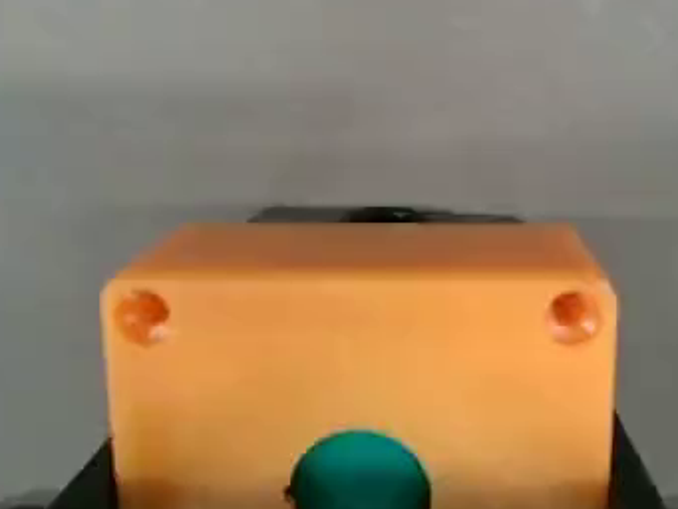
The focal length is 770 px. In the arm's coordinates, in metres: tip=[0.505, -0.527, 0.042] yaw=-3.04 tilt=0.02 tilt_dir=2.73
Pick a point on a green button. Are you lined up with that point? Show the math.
Green button: at (358, 490)
Going straight down, the gripper lands at: (380, 428)
Error right in the picture ≈ -0.001 m
Error up in the picture ≈ 0.007 m (measured parallel to the ground, though from here the point appears below the landing spot)
Picture right, in the arm's axes = (cos(yaw), sin(yaw)) = (cos(-3.04), sin(-3.04)) = (-0.995, -0.101)
Picture up, in the arm's axes = (-sin(yaw), cos(yaw)) = (0.101, -0.995)
Move = error right · picture right + error up · picture up = -0.001 · (-0.995, -0.101) + 0.007 · (0.101, -0.995) = (0.002, -0.007) m
Target = tip + move = (0.505, -0.527) + (0.002, -0.007) = (0.507, -0.534) m
Length of the move = √(0.002² + (-0.007)²) = 0.007 m
Lined up (within 0.02 m)? 0.007 < 0.02, so yes
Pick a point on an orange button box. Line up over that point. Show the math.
Orange button box: at (358, 414)
Going straight down, the gripper lands at: (380, 428)
Error right in the picture ≈ -0.001 m
Error up in the picture ≈ 0.020 m
Picture right, in the arm's axes = (cos(yaw), sin(yaw)) = (cos(-3.04), sin(-3.04)) = (-0.995, -0.101)
Picture up, in the arm's axes = (-sin(yaw), cos(yaw)) = (0.101, -0.995)
Move = error right · picture right + error up · picture up = -0.001 · (-0.995, -0.101) + 0.020 · (0.101, -0.995) = (0.003, -0.020) m
Target = tip + move = (0.505, -0.527) + (0.003, -0.020) = (0.508, -0.547) m
Length of the move = √(0.003² + (-0.020)²) = 0.02022 m
Lined up before the move (within 0.02 m)? 0.02022 ≥ 0.02, so no
